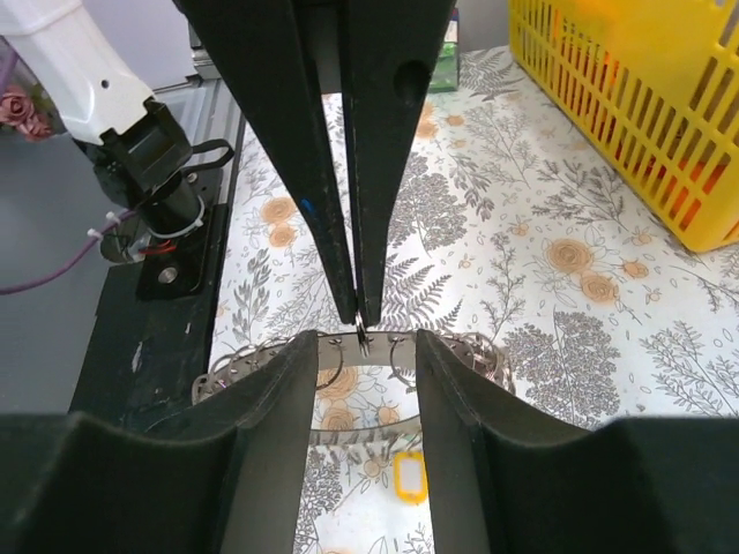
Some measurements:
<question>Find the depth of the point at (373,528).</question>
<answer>30.9 cm</answer>
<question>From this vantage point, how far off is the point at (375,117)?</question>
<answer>10.0 cm</answer>
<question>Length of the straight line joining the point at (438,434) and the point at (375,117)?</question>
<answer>7.1 cm</answer>
